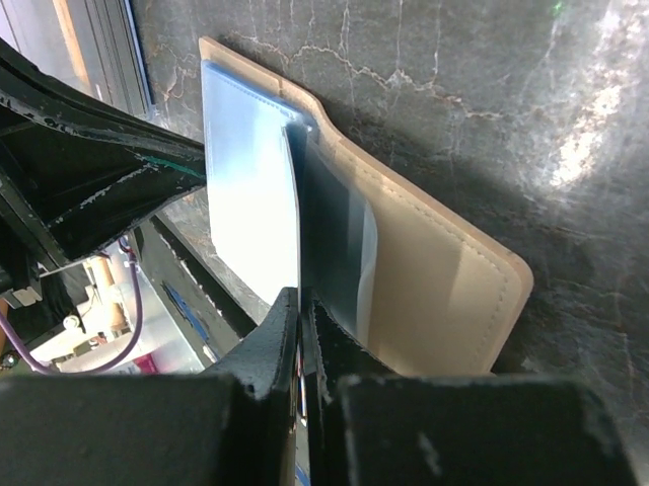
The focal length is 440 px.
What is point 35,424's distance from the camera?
3.0cm

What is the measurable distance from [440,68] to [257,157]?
0.090 meters

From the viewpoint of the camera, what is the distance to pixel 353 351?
0.089 meters

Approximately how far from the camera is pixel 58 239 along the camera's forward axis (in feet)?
0.569

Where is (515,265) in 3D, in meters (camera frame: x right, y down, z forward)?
(0.040, 0.005, 0.094)

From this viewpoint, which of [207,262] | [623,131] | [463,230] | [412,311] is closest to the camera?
[623,131]

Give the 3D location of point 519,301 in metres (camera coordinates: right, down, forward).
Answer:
(0.042, 0.013, 0.095)

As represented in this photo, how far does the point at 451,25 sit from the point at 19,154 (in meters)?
0.151

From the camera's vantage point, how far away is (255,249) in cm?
19.6

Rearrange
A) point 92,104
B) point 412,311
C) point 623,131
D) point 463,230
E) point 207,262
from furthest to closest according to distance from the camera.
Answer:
point 207,262 > point 92,104 > point 412,311 > point 463,230 > point 623,131

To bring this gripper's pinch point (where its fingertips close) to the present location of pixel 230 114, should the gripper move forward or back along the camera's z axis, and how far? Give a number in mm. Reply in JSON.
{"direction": "forward", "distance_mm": 25}

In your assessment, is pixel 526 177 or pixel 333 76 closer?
pixel 526 177

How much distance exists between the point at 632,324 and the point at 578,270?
13 millimetres

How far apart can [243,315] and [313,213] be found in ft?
0.544

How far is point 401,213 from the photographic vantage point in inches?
4.46

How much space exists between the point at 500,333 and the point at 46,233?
0.165 metres

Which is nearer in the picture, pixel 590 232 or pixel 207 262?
pixel 590 232

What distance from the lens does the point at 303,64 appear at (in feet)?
0.439

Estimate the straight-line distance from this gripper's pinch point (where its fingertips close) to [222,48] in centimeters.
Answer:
10.1

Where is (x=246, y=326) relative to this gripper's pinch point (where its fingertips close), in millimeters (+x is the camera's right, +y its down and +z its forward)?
(-44, 38, 141)

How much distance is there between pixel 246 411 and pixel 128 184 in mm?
169

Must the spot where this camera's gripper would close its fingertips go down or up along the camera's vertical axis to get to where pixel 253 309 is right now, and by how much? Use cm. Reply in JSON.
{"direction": "down", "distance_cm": 2.1}

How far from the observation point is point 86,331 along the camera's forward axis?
142.3 cm

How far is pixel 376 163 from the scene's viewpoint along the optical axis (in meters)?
0.119

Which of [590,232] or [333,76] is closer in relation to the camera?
[590,232]

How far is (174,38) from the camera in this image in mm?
209

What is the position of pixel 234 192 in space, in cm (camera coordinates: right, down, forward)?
(-4.0, -2.2, 19.3)
